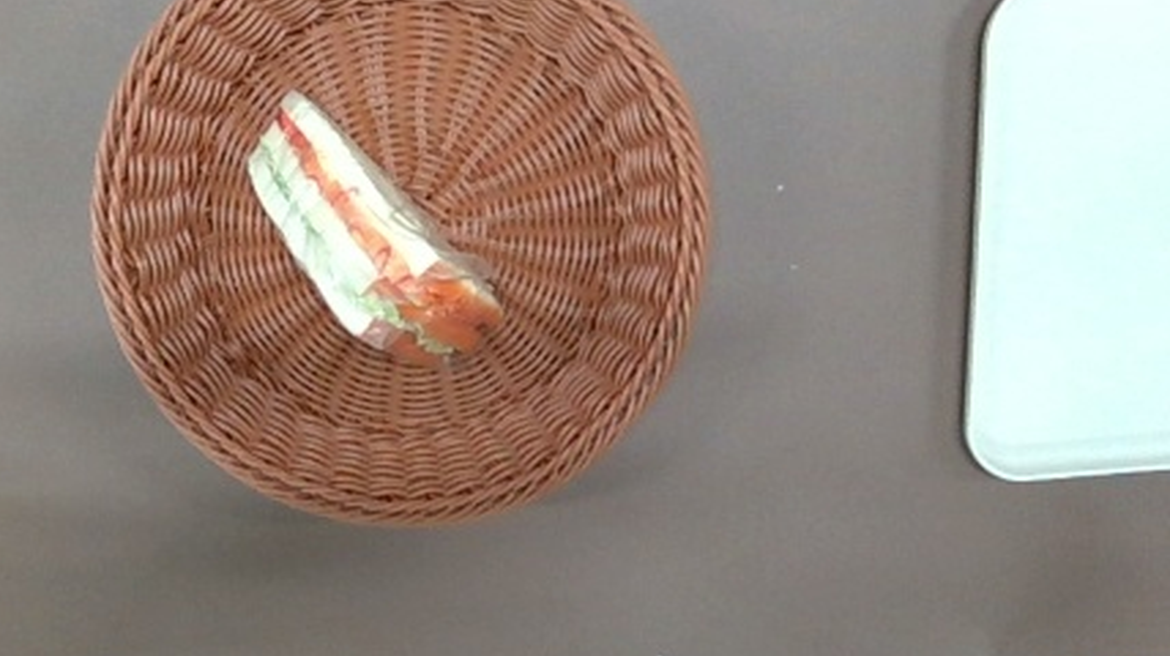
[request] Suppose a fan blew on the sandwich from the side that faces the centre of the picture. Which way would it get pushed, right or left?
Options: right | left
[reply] left
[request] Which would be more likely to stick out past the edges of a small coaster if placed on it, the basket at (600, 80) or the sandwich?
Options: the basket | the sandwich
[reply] the basket
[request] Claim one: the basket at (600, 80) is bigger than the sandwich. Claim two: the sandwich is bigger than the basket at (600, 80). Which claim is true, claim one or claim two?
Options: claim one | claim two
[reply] claim one
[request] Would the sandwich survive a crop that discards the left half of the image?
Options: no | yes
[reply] no
